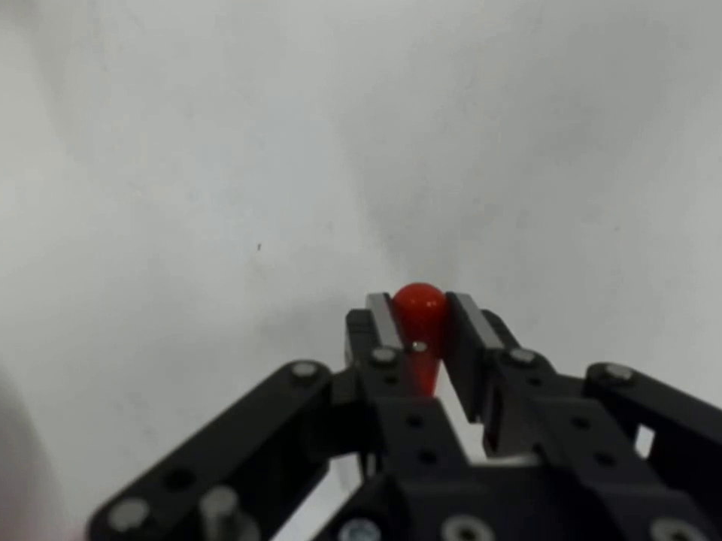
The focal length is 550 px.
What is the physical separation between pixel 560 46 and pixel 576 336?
10.9 centimetres

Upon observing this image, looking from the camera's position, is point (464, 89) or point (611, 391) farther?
point (464, 89)

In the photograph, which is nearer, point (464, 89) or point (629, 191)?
point (464, 89)

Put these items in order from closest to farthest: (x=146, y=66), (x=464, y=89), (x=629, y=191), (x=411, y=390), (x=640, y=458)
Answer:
(x=640, y=458)
(x=411, y=390)
(x=146, y=66)
(x=464, y=89)
(x=629, y=191)

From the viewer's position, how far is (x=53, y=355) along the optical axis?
7.02 inches

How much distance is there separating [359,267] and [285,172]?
4.3 centimetres

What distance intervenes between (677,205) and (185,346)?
0.19 m

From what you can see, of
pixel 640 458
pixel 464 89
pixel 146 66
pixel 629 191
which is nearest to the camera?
pixel 640 458

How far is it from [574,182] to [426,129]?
6.2 centimetres

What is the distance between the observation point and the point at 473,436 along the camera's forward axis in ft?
0.44

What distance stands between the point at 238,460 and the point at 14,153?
5.08 inches

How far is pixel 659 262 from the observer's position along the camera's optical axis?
22.9 cm

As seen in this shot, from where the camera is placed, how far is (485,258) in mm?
209

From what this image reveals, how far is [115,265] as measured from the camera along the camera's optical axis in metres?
0.18

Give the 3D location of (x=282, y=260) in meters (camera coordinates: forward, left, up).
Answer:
(0.190, 0.028, 0.004)

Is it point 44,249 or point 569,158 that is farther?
point 569,158

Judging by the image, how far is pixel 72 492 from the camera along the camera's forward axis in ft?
0.63

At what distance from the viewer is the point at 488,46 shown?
0.19m

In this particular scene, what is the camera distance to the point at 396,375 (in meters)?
0.12

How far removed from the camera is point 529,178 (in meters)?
0.21

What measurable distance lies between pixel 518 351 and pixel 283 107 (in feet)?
0.34

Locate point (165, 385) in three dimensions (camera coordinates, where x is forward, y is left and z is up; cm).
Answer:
(19.0, 6.9, -4.1)

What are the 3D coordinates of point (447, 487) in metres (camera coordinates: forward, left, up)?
(0.084, -0.013, -0.033)
